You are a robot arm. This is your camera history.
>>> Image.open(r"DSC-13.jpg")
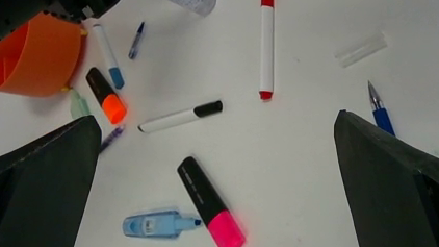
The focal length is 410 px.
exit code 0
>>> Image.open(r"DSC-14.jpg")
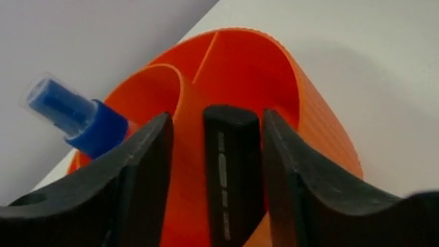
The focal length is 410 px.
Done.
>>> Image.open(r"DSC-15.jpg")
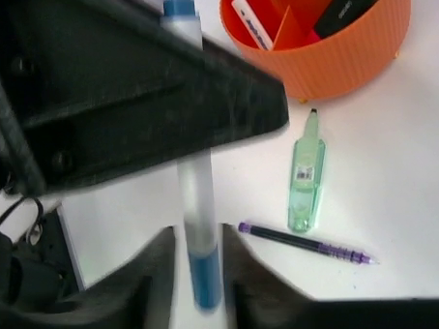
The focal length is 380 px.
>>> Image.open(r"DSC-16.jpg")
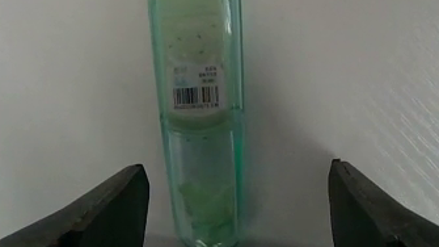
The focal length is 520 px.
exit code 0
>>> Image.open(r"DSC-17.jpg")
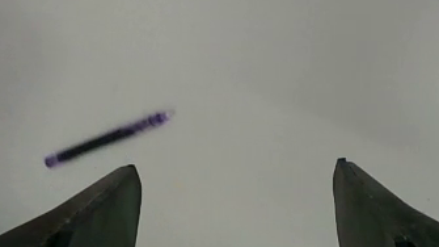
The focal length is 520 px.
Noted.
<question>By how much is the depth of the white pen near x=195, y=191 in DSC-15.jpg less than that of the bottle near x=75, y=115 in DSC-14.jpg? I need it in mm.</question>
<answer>28 millimeters</answer>
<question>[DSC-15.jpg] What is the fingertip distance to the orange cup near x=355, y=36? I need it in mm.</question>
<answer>~202 millimeters</answer>
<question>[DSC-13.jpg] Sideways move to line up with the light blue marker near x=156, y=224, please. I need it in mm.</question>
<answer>Left 72 millimeters</answer>
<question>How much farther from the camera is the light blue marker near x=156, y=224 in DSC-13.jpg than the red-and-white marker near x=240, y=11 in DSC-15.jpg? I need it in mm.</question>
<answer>99 millimeters</answer>
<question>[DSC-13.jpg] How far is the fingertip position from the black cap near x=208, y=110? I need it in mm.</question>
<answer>~276 millimeters</answer>
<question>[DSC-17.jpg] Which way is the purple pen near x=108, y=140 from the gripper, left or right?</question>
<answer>Left</answer>
